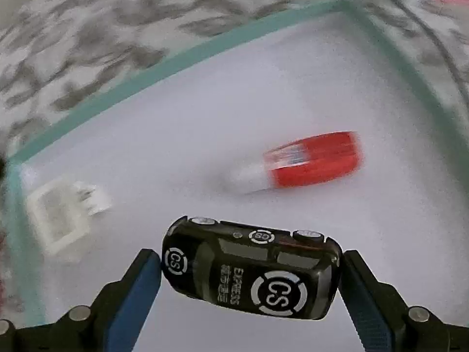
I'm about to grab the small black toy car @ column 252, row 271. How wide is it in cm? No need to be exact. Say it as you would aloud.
Three centimetres.
